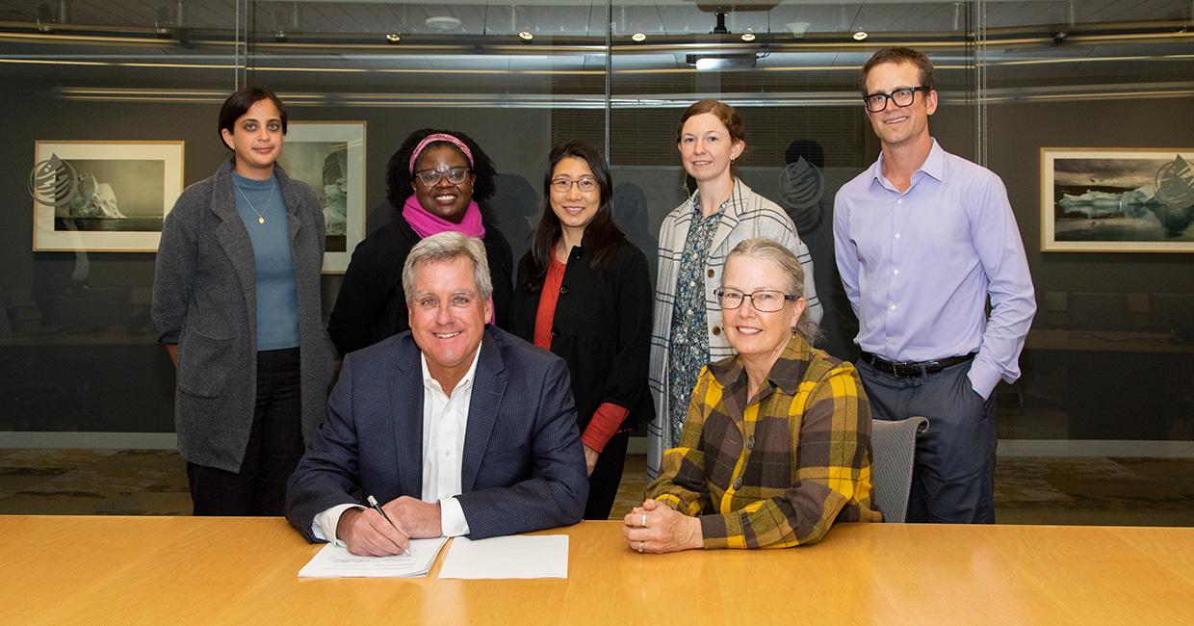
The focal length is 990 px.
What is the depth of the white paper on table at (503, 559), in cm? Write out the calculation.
Edges: (444, 556), (568, 556)
Physical size: about 24.5 cm
Size in the image = 568 - 444 = 124 px
Distance = focal length * physical size / size in the image = 990 * 24.5 / 124 = 195.6 cm
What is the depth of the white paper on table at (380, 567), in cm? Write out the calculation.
Edges: (304, 564), (437, 557)
Physical size: about 25.5 cm
Size in the image = sqrt((437 - 304)^2 + (564 - 557)^2) = 133 px
Distance = focal length * physical size / size in the image = 990 * 25.5 / 133 = 189.8 cm
